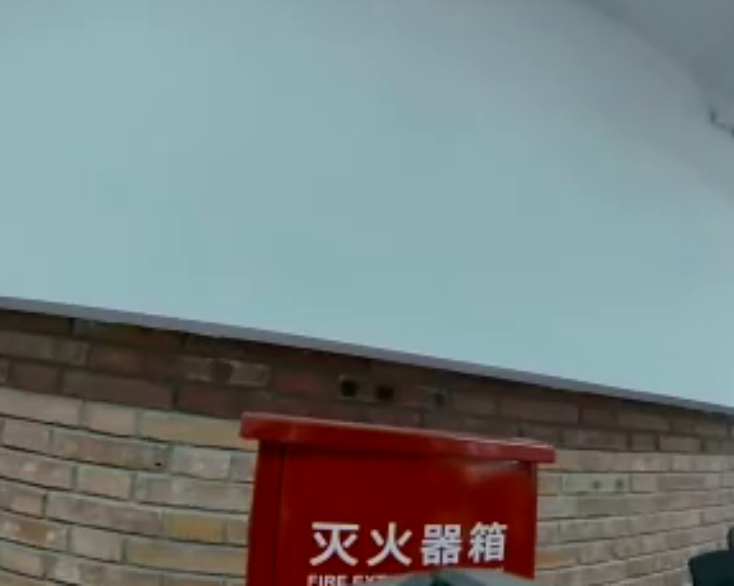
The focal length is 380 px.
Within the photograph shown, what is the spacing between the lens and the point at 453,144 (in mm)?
851

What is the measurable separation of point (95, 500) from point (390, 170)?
82.6 centimetres

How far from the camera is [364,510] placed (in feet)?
1.11

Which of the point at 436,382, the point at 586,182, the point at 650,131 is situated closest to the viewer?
the point at 436,382

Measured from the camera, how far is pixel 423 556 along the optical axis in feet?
1.09

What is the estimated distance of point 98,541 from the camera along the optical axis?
1.769ft

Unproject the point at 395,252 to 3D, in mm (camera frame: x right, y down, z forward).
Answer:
(51, -77, 726)

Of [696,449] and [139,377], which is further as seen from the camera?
[696,449]

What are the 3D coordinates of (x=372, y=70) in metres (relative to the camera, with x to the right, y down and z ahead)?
(-0.001, -0.521, 0.882)

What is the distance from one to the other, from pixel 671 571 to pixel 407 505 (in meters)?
1.01

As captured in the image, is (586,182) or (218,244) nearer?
(218,244)

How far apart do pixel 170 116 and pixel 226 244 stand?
0.31 metres

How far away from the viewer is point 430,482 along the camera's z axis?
36.2 centimetres

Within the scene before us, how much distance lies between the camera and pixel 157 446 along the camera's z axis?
627mm

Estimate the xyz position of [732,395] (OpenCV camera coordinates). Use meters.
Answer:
(1.072, 0.255, 0.803)

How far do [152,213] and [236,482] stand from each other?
489mm

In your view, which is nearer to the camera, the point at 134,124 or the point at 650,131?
the point at 134,124

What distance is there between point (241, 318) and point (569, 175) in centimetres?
83.4

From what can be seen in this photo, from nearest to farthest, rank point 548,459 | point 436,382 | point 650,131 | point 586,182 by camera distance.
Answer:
1. point 548,459
2. point 436,382
3. point 586,182
4. point 650,131

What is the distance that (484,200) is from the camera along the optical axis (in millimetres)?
814

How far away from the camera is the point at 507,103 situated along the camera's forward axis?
0.95m

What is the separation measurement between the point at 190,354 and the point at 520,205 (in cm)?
74.5

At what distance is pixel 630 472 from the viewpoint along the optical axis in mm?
766
